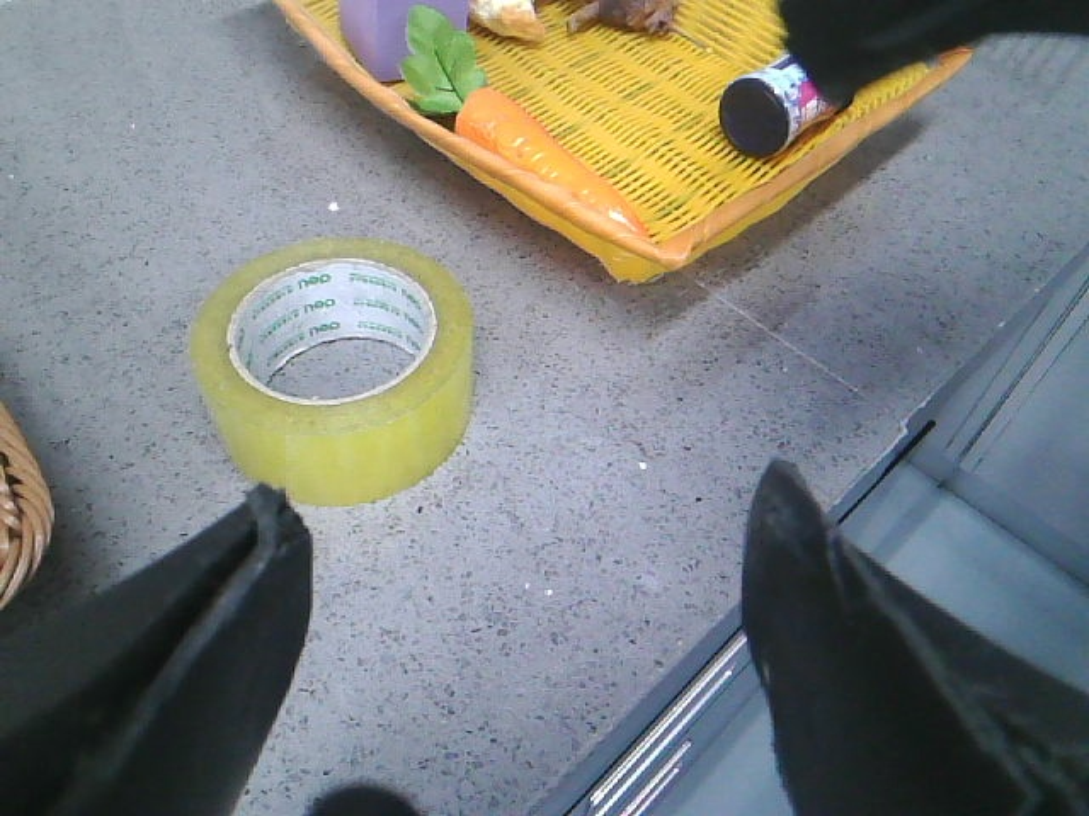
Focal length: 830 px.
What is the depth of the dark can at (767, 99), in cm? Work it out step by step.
Actual span: about 4.4 cm
Edge pixels: (748, 73), (796, 137)
Span in pixels = sqrt((796 - 748)^2 + (137 - 73)^2) = 80 px
Depth = focal length * actual span / span in pixels = 830 * 4.4 / 80 = 45.7 cm
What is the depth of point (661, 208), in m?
0.464
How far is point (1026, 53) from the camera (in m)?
0.614
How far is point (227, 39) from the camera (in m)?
0.572
